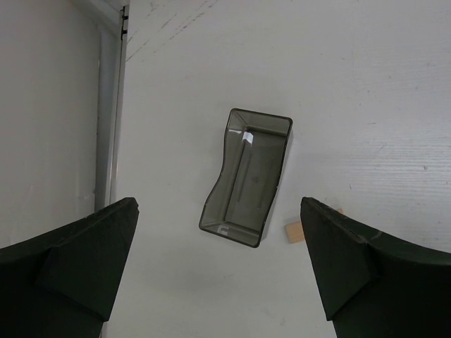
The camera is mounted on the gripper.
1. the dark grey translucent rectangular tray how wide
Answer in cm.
Close to 8.3cm.
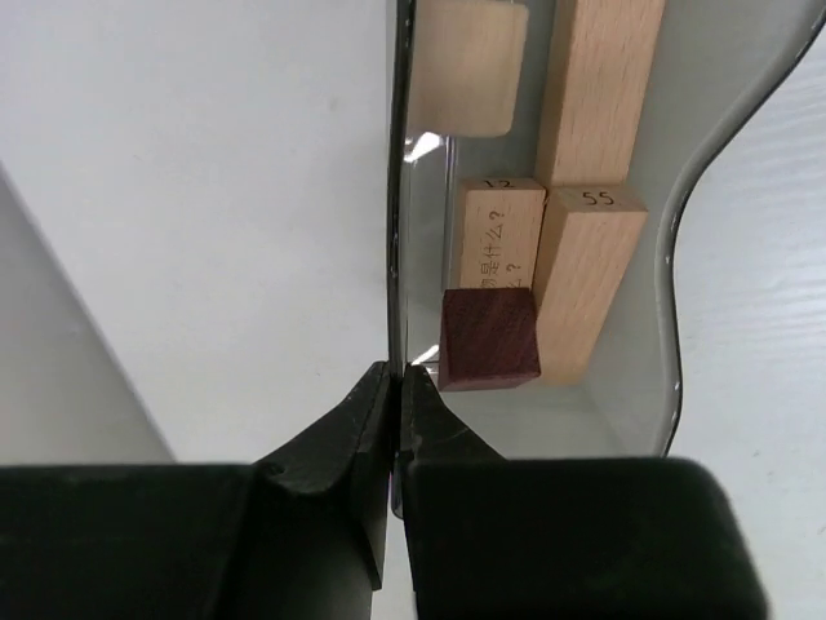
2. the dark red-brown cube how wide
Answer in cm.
Close to 2.8cm.
